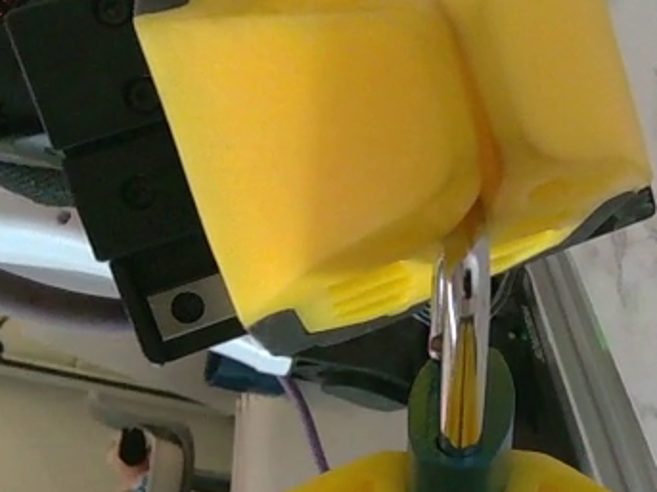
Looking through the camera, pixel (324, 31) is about 59 mm away.
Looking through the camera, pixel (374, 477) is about 85 mm away.
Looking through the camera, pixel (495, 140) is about 59 mm away.
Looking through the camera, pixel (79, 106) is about 132 mm away.
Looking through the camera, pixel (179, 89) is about 71 mm away.
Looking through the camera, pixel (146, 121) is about 133 mm away.
